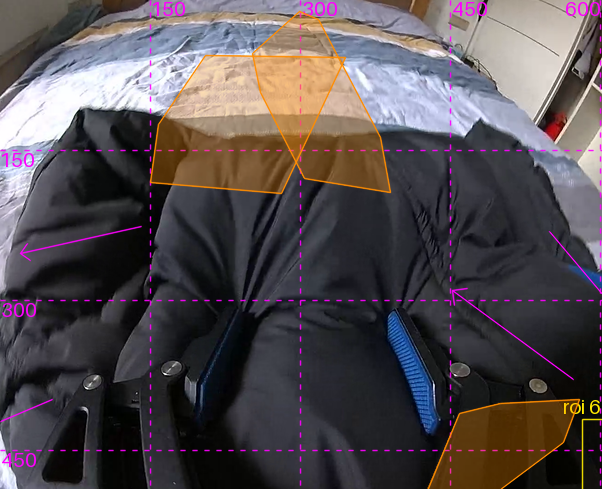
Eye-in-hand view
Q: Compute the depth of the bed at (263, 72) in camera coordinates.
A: about 44.5 cm
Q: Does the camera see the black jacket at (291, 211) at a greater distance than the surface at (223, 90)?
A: no
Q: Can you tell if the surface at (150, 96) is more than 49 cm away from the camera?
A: no
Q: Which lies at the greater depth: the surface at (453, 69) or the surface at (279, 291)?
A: the surface at (453, 69)
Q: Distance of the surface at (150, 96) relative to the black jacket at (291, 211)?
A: about 38.2 cm
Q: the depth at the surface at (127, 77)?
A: about 39.5 cm
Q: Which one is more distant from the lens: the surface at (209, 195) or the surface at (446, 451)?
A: the surface at (209, 195)
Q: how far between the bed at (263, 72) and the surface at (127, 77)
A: about 26.5 cm
